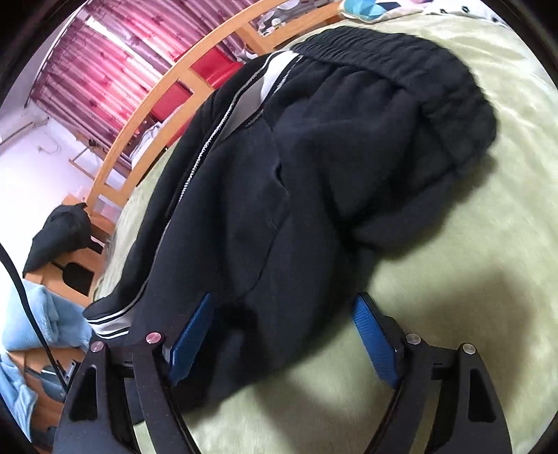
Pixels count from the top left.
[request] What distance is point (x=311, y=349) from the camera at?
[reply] About 108 millimeters.
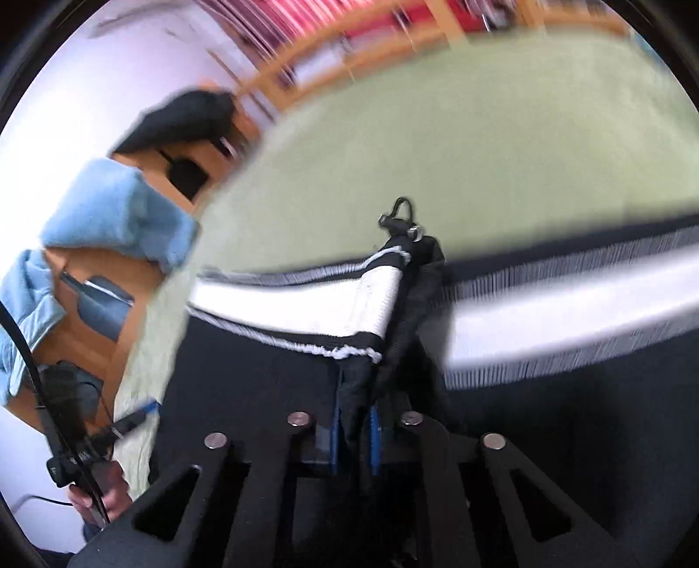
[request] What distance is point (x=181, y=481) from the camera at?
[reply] About 50 millimeters.
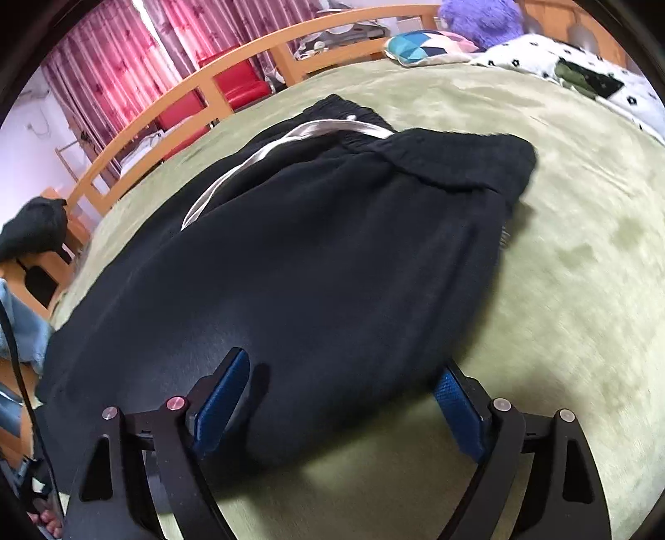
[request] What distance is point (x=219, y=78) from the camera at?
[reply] About 1295 millimeters.
